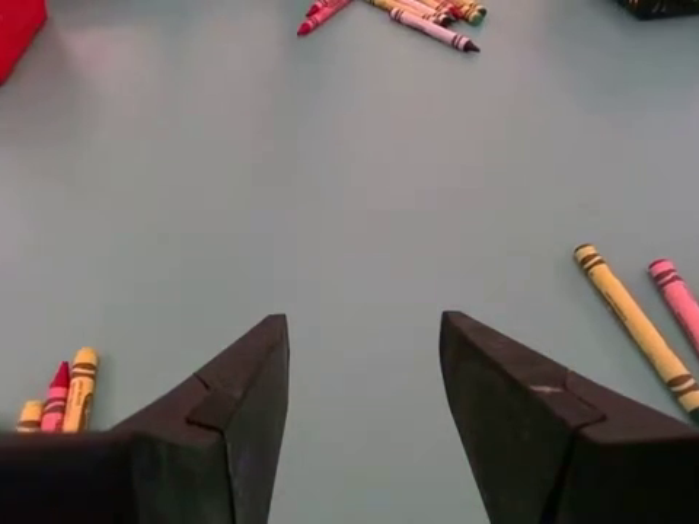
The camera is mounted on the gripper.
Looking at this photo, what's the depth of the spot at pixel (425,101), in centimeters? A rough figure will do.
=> 31 centimeters
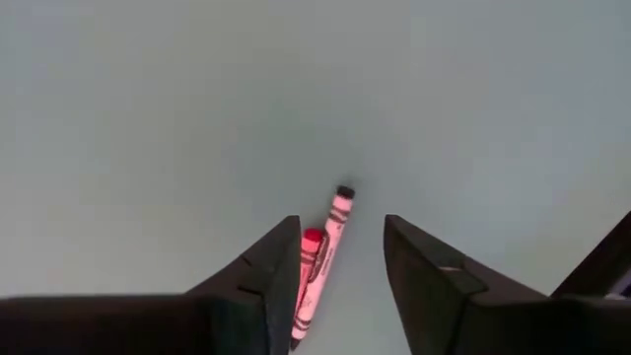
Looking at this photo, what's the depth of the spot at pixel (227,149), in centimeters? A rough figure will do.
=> 14 centimeters
